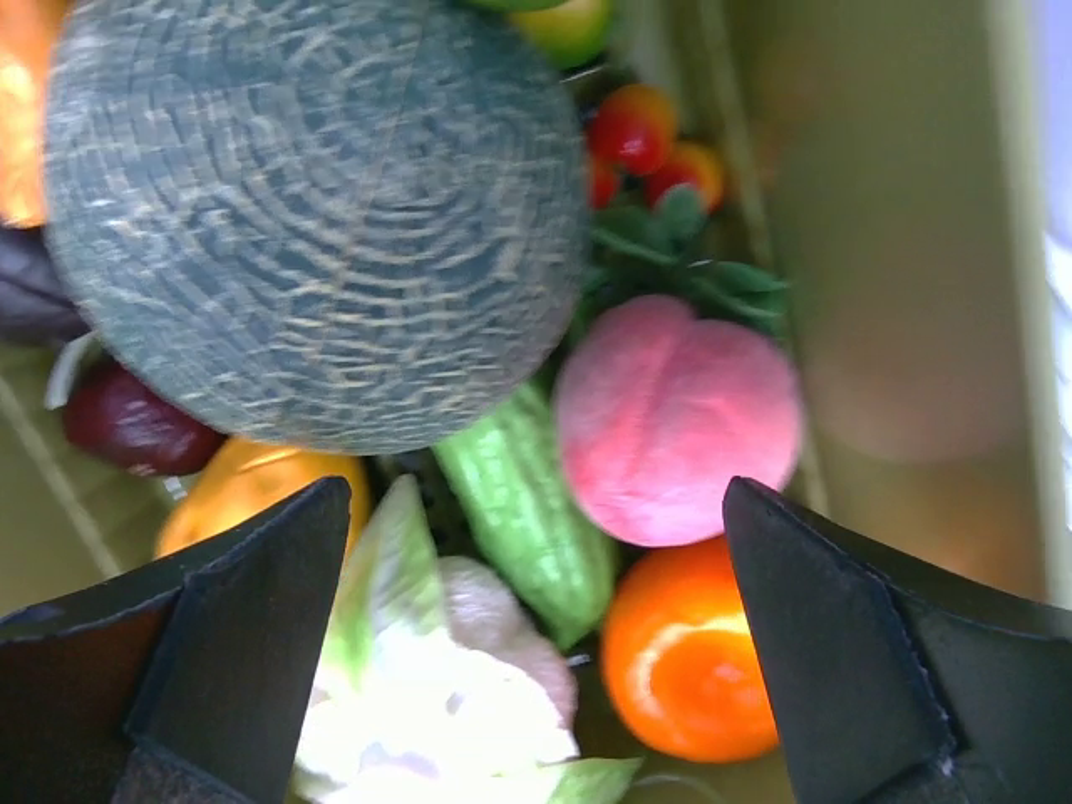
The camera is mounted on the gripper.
Input: Could a parallel gripper set to 3 cm close around the pink-red peach? (yes/no)
Output: no
Input: Estimate depth: the pink-red peach. Use centimetres. Use a full sentence.
Output: The range from the camera to the pink-red peach is 17.5 cm.
